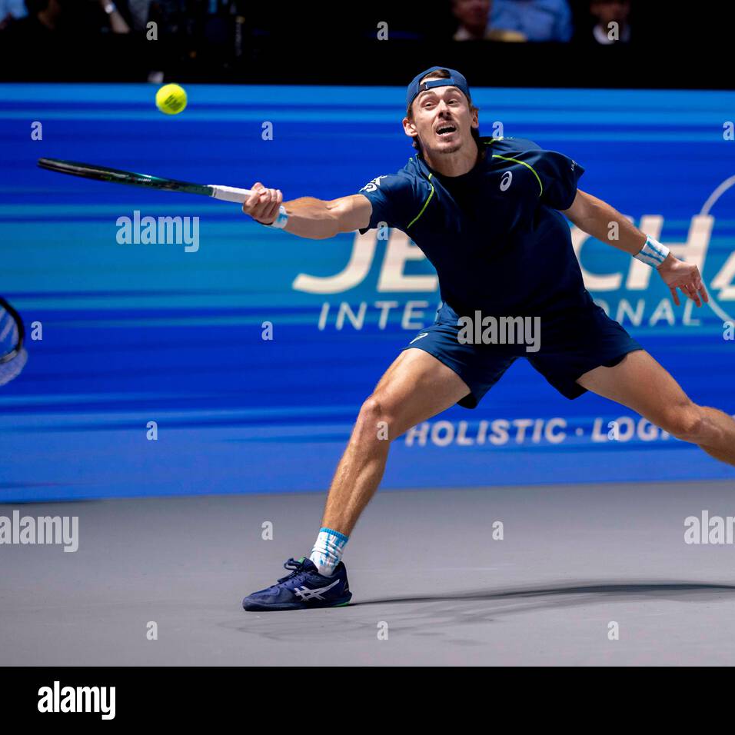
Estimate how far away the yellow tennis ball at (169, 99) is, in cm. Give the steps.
Edge pixels: (155, 99), (187, 99)
True size ~ 11.0 cm
Size in pixels = 187 - 155 = 32 px
Focal length ~ 1460 px
Depth = focal length * true size / size in pixels = 1460 * 11.0 / 32 = 501.9 cm
